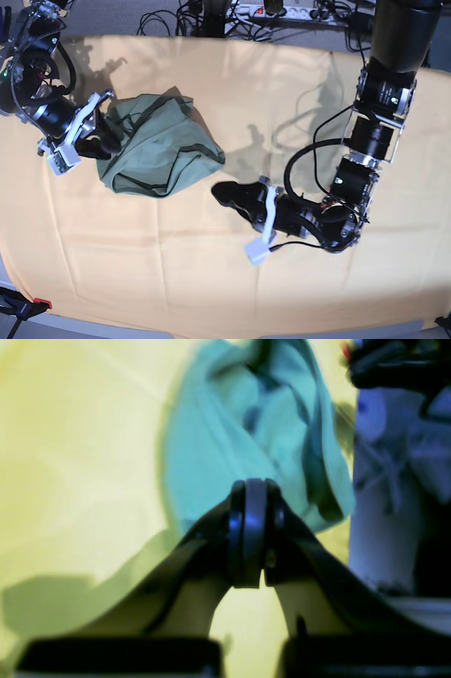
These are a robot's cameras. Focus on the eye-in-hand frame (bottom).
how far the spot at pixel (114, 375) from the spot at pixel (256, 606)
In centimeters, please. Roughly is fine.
24 centimeters
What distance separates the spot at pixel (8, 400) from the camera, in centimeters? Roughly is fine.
19 centimeters
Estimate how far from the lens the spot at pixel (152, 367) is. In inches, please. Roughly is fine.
10 inches
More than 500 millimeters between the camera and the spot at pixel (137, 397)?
No
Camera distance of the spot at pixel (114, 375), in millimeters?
234 millimeters
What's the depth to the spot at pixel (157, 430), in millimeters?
241 millimeters
